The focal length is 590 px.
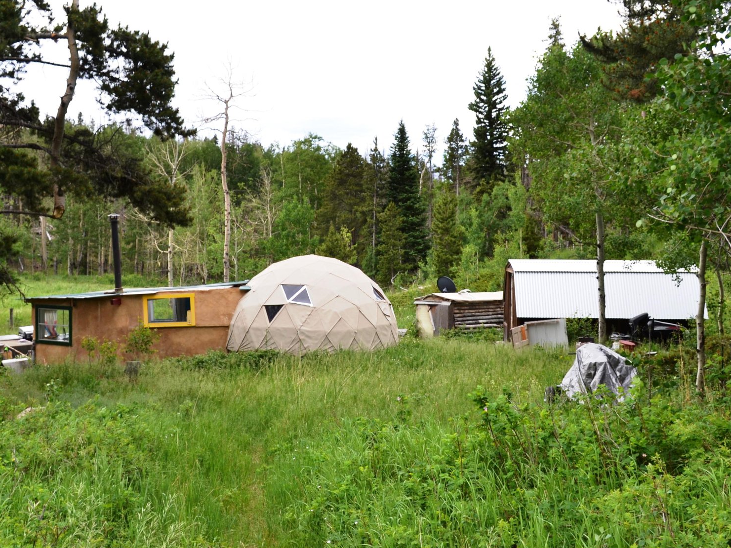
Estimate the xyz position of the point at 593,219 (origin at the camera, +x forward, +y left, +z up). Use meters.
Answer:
(15.03, -5.73, 1.36)

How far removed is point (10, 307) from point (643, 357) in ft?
83.8

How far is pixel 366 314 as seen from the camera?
18309 mm

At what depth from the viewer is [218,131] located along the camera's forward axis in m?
26.0

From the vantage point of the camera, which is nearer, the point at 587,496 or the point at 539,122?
the point at 587,496

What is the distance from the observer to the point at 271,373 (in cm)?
1225

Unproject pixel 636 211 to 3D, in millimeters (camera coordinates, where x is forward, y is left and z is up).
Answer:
(9367, -4229, 980)

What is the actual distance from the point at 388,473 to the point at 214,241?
3364 cm

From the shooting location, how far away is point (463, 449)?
16.8 ft

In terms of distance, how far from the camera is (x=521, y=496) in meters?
4.40

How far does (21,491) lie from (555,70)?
2550cm

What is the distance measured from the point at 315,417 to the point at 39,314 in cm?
1327

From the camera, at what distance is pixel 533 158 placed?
21.8 metres

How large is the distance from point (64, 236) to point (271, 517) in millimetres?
45712

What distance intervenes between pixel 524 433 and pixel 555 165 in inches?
391

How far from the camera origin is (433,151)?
196 ft

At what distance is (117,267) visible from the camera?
16.9 meters

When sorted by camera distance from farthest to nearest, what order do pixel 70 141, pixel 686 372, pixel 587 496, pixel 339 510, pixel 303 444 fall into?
pixel 70 141 → pixel 686 372 → pixel 303 444 → pixel 339 510 → pixel 587 496

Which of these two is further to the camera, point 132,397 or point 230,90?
point 230,90

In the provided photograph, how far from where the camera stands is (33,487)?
177 inches

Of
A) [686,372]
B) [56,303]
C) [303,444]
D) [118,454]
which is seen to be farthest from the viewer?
[56,303]

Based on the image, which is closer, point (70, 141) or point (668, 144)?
point (668, 144)

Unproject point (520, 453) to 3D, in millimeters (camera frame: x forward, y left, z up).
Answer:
(4929, -1282, -1497)
